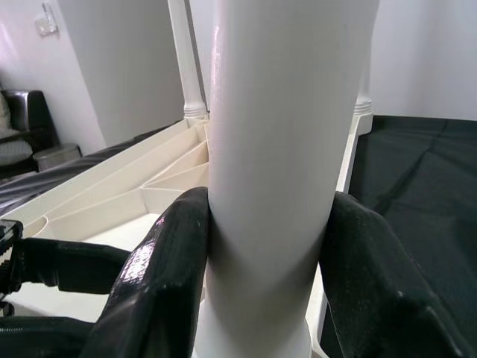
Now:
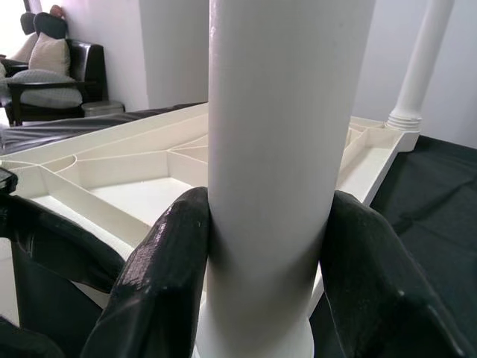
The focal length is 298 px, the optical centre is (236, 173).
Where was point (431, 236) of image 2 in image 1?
[410, 210]
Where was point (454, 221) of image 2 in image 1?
[425, 190]
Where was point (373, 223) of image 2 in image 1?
on the gripper
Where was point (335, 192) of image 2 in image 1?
on the gripper
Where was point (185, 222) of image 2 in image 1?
on the gripper
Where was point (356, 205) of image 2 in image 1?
on the gripper
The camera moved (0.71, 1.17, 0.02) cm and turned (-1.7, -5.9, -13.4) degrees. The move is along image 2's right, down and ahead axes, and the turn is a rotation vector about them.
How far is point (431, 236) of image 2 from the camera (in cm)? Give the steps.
Same point in image 1: (410, 210)
Lens distortion: small
Without the rotation = (410, 210) rotated by (1.7, 5.9, 13.4) degrees = (439, 249)
Parallax in y = 249 − 236 = 13 px
Pixels from centre = 249 − 173 = 76 px
Depth = (focal length × move down − pixels from centre × move ahead) ÷ parallax = (298 × 1.17 − 76 × 0.02) ÷ 13 = (348.66 − 1.52) ÷ 13 = 347.14 ÷ 13 = 26.7 cm
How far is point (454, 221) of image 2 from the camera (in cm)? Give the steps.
Same point in image 1: (425, 190)
Lens distortion: small
Without the rotation = (425, 190) rotated by (1.7, 5.9, 13.4) degrees = (461, 232)
Parallax in y = 232 − 221 = 11 px
Pixels from centre = 232 − 173 = 59 px
Depth = (focal length × move down − pixels from centre × move ahead) ÷ parallax = (298 × 1.17 − 59 × 0.02) ÷ 11 = (348.66 − 1.18) ÷ 11 = 347.48 ÷ 11 = 31.6 cm
